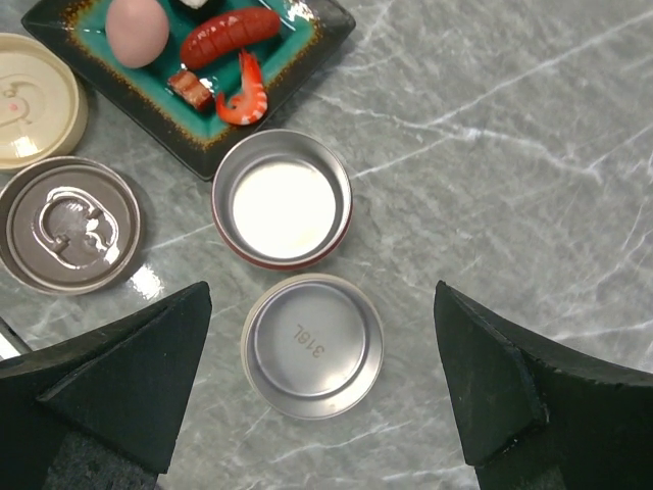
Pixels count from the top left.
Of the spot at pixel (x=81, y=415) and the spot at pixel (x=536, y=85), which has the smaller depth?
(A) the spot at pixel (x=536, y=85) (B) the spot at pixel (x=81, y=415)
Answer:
B
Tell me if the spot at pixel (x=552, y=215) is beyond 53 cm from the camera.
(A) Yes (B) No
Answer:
B
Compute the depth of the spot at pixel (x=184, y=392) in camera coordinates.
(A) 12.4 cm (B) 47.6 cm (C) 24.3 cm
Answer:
A
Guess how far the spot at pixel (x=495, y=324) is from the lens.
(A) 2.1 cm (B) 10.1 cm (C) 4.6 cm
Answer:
B
